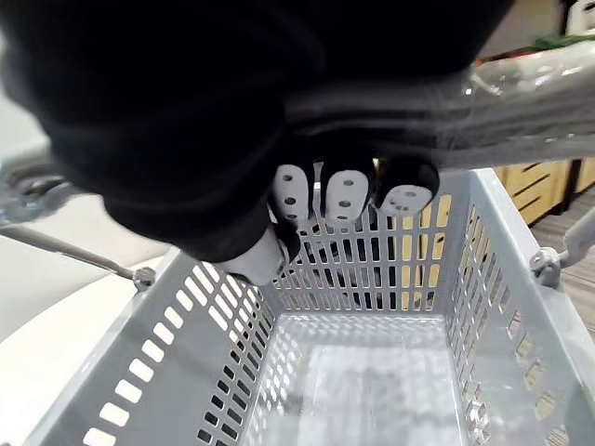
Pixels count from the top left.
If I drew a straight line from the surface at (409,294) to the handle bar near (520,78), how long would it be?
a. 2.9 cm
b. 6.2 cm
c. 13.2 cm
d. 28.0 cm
d. 28.0 cm
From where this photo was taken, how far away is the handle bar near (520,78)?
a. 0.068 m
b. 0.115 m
a. 0.068 m
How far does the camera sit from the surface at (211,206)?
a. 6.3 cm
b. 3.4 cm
a. 6.3 cm
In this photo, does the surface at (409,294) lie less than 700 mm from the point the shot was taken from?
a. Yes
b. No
a. Yes
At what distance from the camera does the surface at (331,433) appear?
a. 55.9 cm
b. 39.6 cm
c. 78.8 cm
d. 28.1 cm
d. 28.1 cm
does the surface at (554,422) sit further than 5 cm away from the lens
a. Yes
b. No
a. Yes
